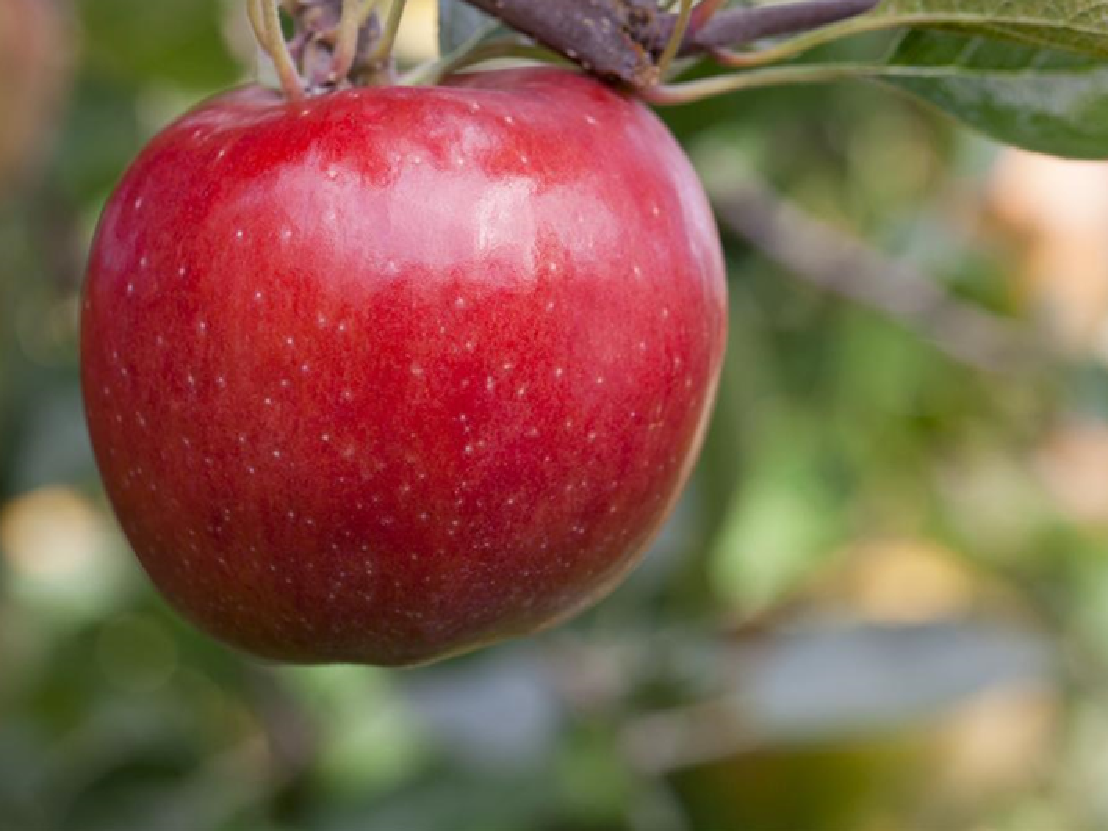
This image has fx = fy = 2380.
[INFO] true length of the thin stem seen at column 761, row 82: 0.03 m
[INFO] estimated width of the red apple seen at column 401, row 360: 0.08 m
